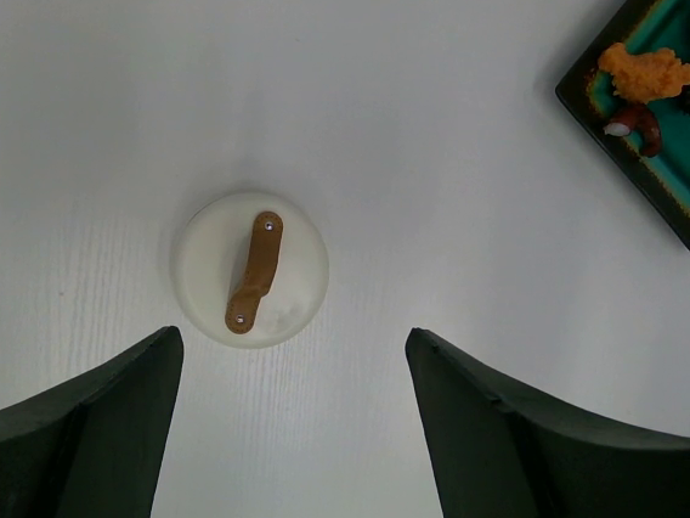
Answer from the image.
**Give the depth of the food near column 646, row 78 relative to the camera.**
33.9 cm

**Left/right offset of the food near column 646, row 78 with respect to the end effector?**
24.8 cm to the right

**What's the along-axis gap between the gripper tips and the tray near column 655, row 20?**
30.7 cm

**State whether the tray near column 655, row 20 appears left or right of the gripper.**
Right

